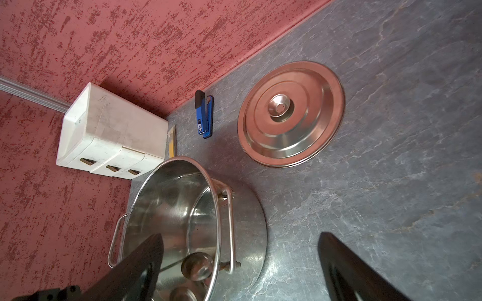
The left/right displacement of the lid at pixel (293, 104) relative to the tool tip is 125 mm right.
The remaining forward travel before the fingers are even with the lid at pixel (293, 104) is 327 mm.
